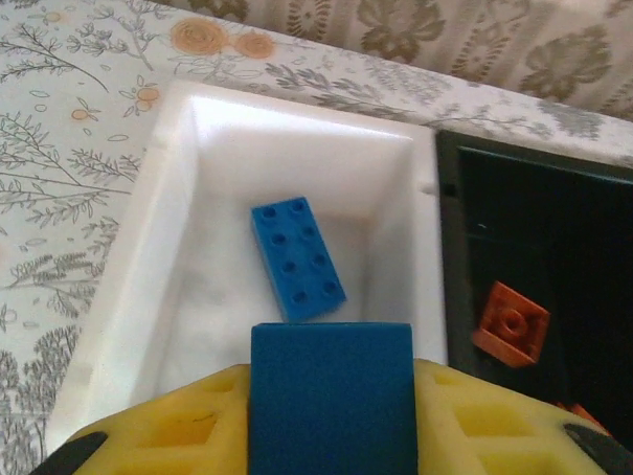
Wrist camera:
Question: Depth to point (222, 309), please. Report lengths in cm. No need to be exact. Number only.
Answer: 21

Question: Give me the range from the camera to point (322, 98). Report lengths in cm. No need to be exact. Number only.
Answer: 29

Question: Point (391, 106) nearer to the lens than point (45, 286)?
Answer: no

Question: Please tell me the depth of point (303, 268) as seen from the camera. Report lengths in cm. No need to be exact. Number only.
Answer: 21

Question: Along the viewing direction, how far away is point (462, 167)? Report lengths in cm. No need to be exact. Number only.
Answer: 20

